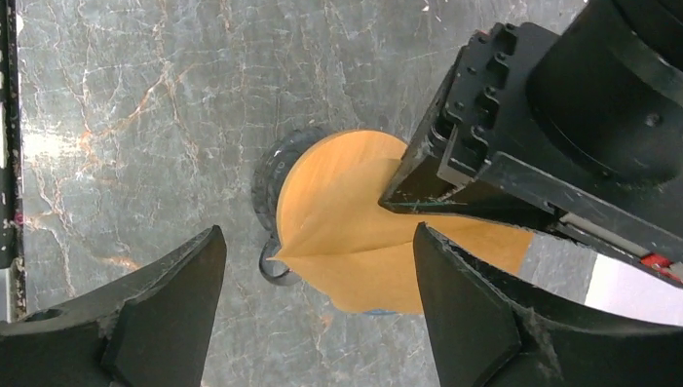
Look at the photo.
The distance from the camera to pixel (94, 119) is 30.8cm.
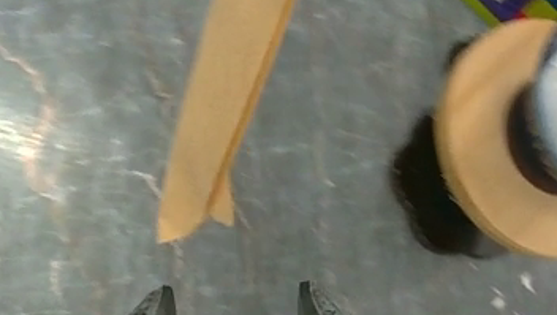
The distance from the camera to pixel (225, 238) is 37.7cm.
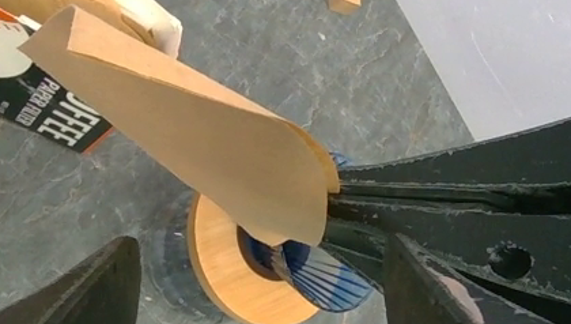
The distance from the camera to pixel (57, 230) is 41.4cm.
